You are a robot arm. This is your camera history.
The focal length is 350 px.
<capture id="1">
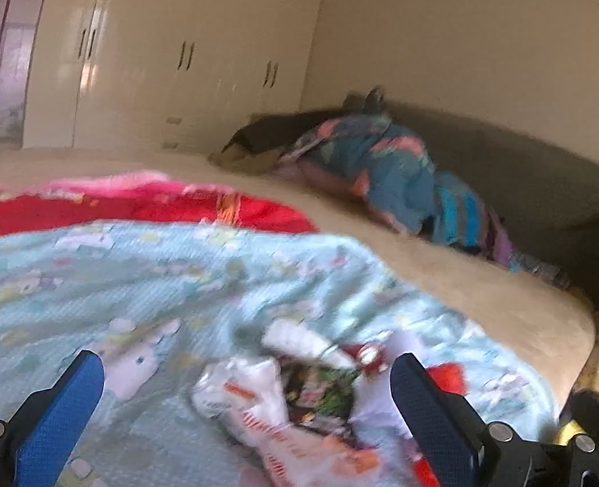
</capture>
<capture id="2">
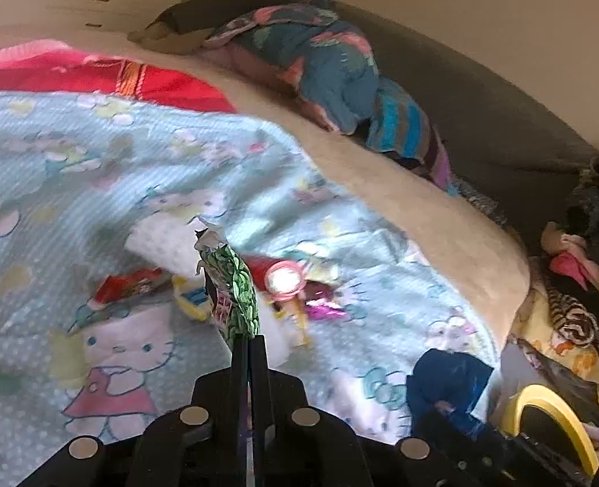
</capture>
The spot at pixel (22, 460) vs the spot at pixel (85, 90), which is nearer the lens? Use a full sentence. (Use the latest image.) Of the spot at pixel (22, 460) and the spot at pixel (85, 90), the camera is closer to the spot at pixel (22, 460).
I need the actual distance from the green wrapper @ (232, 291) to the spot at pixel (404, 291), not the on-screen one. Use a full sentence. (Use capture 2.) As the crow flies, the green wrapper @ (232, 291) to the spot at pixel (404, 291) is 32 cm.
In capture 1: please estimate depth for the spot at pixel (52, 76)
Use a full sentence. Looking through the camera, the spot at pixel (52, 76) is about 183 cm away.
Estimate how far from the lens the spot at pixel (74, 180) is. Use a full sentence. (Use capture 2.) The spot at pixel (74, 180) is at a depth of 27 cm.
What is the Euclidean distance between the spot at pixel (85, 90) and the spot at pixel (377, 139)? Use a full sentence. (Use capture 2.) The direct distance between the spot at pixel (85, 90) and the spot at pixel (377, 139) works out to 89 cm.
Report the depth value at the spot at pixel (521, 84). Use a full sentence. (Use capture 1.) Seen from the camera, the spot at pixel (521, 84) lies at a depth of 163 cm.
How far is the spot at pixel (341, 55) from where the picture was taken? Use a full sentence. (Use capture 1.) Looking through the camera, the spot at pixel (341, 55) is about 277 cm away.
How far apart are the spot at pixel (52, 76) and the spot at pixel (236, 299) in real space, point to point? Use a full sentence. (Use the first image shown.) Going straight from the spot at pixel (52, 76) to the spot at pixel (236, 299) covers 251 cm.
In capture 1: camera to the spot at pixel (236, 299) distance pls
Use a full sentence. The range from the camera to the spot at pixel (236, 299) is 43 cm.
